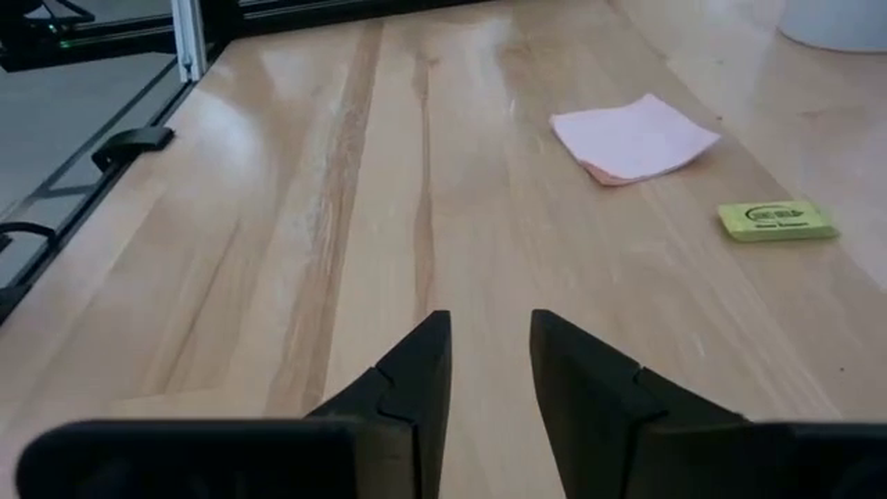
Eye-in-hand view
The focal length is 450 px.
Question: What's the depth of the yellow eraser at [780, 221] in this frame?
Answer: 21.0 cm.

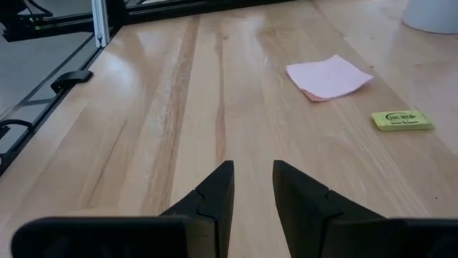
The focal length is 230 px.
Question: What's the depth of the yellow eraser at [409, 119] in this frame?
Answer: 21.2 cm.

